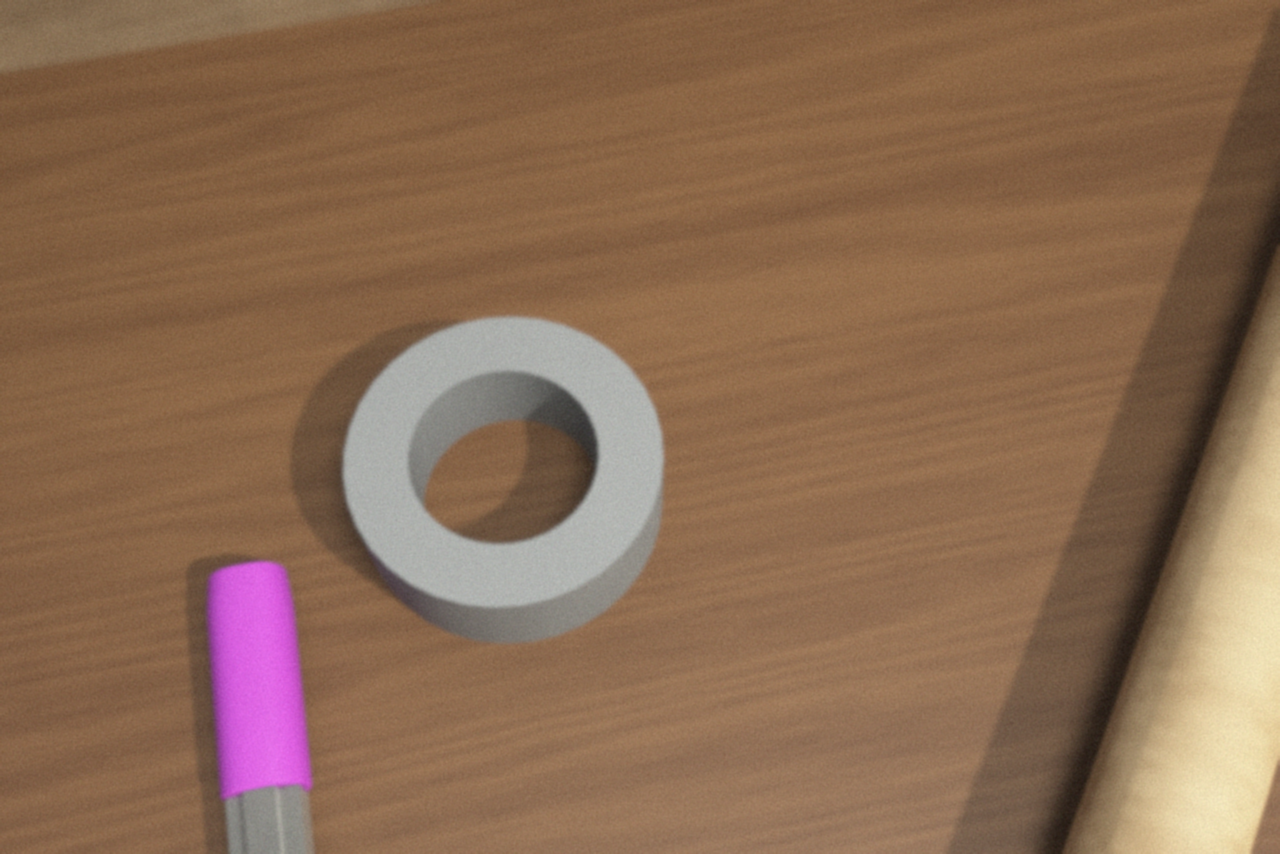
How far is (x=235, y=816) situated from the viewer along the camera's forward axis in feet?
0.740

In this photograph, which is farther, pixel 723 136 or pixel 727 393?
pixel 723 136

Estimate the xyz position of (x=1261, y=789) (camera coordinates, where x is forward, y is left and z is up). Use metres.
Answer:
(0.215, -0.092, -0.054)

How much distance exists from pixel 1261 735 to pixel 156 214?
8.66 inches

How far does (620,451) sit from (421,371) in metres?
0.038

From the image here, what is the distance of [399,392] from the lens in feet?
0.811

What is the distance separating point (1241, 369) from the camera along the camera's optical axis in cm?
25.2

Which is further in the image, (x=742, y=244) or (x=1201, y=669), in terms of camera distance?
(x=742, y=244)

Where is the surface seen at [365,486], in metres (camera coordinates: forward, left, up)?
(0.240, 0.045, -0.010)

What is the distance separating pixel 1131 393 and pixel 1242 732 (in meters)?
0.074

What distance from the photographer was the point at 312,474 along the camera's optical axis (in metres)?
0.262

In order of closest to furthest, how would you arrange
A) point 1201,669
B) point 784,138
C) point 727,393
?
1. point 1201,669
2. point 727,393
3. point 784,138

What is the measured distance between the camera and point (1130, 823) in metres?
0.210

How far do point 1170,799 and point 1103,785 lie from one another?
1.1cm

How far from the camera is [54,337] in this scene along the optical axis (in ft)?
0.900

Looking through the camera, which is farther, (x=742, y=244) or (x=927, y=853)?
(x=742, y=244)

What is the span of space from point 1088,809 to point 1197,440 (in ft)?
0.259

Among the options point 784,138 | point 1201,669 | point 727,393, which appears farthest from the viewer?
point 784,138

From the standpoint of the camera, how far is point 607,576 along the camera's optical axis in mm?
237

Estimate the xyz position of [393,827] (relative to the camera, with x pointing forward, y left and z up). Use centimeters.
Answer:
(23.4, 4.0, -6.5)

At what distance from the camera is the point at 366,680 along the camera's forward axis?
0.245m

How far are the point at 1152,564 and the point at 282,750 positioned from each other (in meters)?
0.151

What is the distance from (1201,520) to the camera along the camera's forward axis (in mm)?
235
